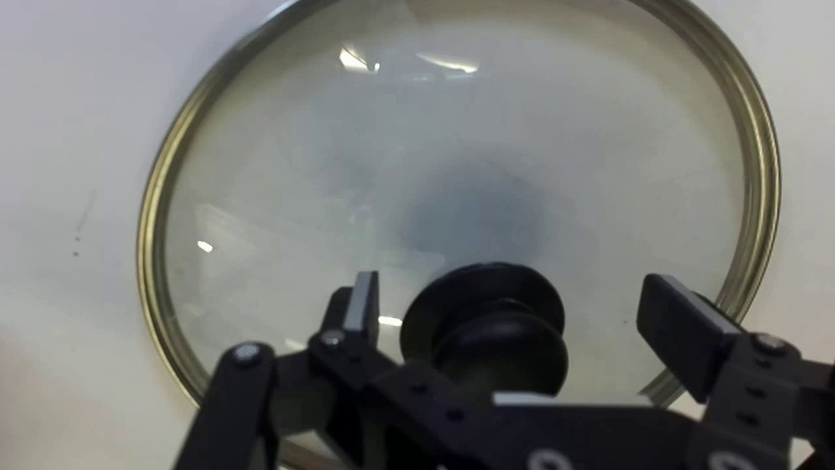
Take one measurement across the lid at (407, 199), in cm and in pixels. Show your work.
Real size: about 24.2 cm
Endpoints: (146, 198), (778, 202)
Apparent size = sqrt((778 - 146)^2 + (202 - 198)^2) = 632 px
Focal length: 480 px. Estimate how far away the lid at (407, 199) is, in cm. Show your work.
Depth = focal length * real size / apparent size = 480 * 24.2 / 632 = 18.4 cm
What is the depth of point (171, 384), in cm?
21.4
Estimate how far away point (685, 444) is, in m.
0.083
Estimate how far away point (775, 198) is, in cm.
19.0
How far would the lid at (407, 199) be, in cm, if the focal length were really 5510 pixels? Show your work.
Depth = focal length * real size / apparent size = 5510 * 24.2 / 632 = 211.0 cm
